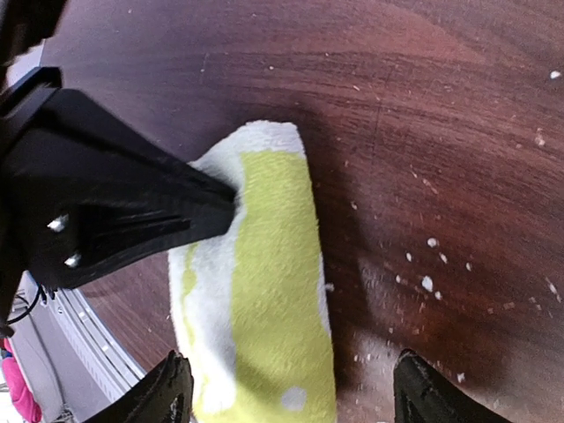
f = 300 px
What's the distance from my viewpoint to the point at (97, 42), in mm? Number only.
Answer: 223
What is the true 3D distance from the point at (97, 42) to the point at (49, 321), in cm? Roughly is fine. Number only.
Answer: 47
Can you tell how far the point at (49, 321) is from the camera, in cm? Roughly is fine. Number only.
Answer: 39
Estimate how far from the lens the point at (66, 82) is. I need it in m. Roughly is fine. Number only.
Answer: 0.27
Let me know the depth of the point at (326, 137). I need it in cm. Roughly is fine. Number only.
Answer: 12
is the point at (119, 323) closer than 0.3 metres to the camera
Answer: Yes
